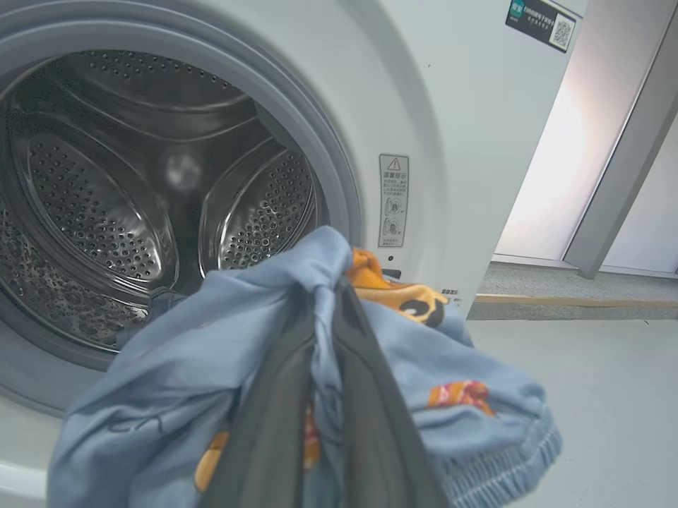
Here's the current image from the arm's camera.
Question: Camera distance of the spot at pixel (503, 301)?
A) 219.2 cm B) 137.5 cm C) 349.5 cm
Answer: B

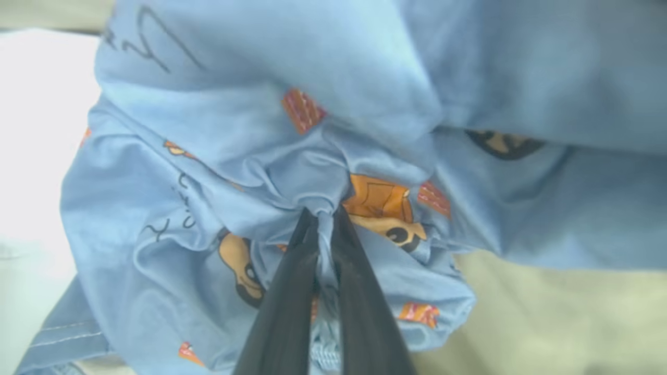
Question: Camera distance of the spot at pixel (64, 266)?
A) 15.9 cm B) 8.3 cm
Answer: A

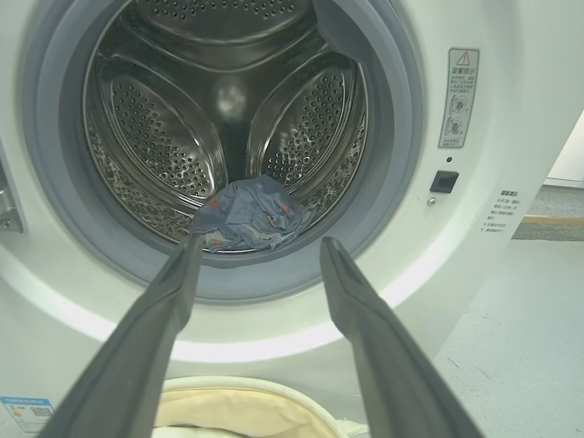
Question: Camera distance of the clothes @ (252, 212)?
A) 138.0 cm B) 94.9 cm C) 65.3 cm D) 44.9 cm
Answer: D

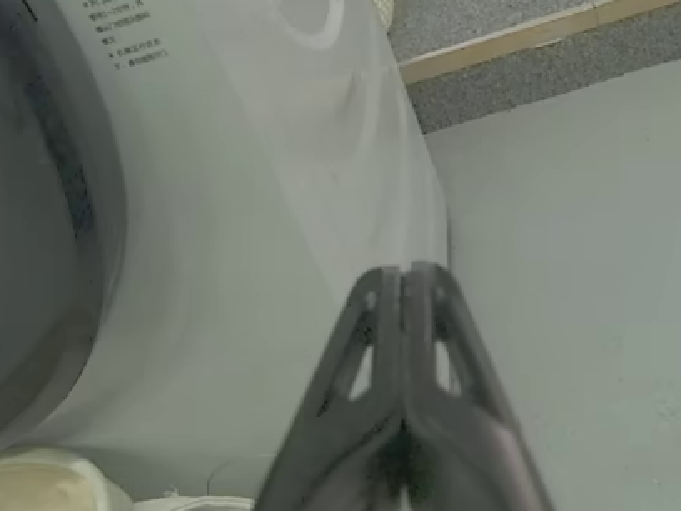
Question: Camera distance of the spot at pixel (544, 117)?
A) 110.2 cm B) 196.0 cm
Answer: A

